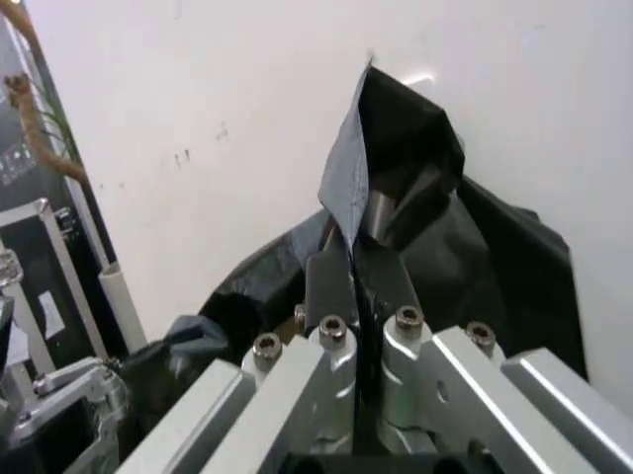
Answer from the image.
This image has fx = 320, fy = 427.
Q: At what distance from the camera does the spot at pixel x=586, y=356 appear?
A: Approximately 15.2 inches.
Q: Tell me which of the spot at pixel x=571, y=84 and the spot at pixel x=136, y=271 sits nearer to the lens.
A: The spot at pixel x=571, y=84.
Q: What distance separates the spot at pixel x=34, y=99 from the camera?
A: Approximately 42.0 inches.
